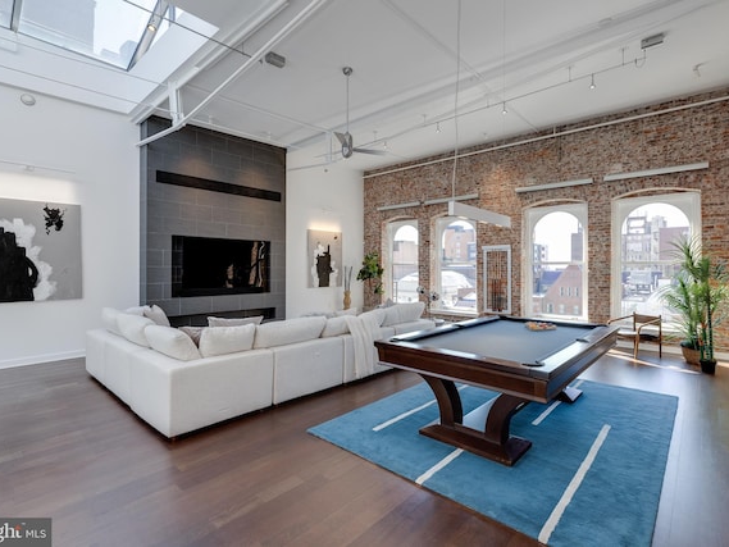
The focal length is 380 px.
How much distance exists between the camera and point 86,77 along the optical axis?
18.3ft

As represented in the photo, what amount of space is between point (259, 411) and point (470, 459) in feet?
6.66

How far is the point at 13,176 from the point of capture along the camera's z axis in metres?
5.25

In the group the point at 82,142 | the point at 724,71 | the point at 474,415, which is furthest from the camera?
the point at 82,142

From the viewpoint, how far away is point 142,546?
1.91 meters

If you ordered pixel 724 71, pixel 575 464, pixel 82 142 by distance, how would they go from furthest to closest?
pixel 82 142 > pixel 724 71 > pixel 575 464

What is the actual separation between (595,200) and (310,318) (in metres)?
5.52

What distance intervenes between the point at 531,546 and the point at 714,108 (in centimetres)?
683

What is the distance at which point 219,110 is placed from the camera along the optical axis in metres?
6.15

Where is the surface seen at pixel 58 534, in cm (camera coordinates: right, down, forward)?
(-160, 137, 201)

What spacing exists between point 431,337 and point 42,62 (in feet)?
20.8

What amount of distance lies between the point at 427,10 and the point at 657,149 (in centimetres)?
469

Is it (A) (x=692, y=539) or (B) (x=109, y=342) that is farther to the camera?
(B) (x=109, y=342)

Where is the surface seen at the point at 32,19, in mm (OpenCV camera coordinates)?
(-3990, -3054, 4628)

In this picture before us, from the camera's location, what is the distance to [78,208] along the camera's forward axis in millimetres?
5784

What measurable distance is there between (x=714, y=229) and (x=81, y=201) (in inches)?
375

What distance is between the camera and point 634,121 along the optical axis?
6.15m

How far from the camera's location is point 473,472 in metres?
2.54

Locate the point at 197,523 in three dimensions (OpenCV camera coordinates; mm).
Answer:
(-910, 1368, 2084)

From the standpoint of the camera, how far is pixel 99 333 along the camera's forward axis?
4.64 m

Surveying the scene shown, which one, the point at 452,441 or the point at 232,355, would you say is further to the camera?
the point at 232,355

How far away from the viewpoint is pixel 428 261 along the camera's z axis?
29.7 ft

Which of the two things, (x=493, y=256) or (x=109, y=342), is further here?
(x=493, y=256)
